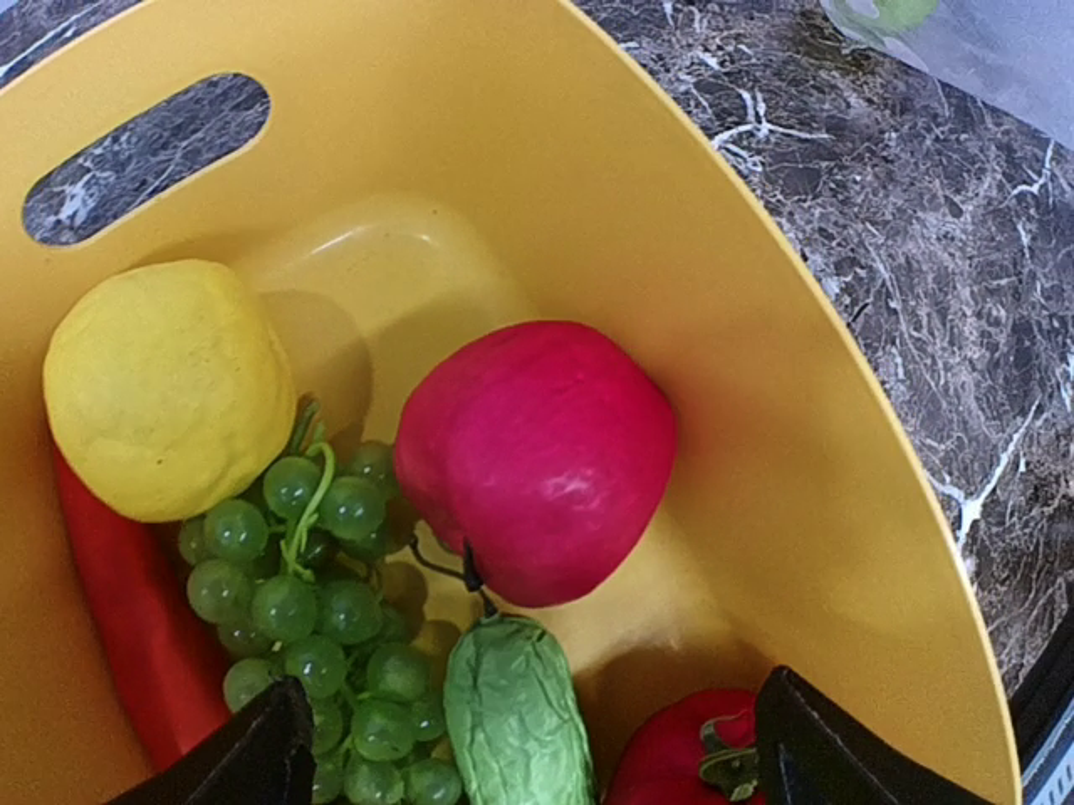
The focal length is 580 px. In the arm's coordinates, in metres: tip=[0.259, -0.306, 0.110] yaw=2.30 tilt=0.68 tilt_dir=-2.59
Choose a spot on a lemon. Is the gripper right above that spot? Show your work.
Lemon: pixel (170, 384)
Going straight down, the gripper lands at: (507, 655)
Offset right in the picture ≈ -0.086 m
Offset up in the picture ≈ 0.066 m
Picture right, in the arm's axes = (cos(yaw), sin(yaw)) = (cos(2.30), sin(2.30)) = (-0.666, 0.746)
Picture up, in the arm's axes = (-sin(yaw), cos(yaw)) = (-0.746, -0.666)
Move = offset right × picture right + offset up × picture up = -0.086 × (-0.666, 0.746) + 0.066 × (-0.746, -0.666) = (0.008, -0.108) m
Goal = tip + move = (0.259, -0.306) + (0.008, -0.108) = (0.267, -0.414) m
Length of the move = √(0.008² + (-0.108)²) = 0.108 m
Lined up (within 0.02 m)? 0.108 ≥ 0.02, so no
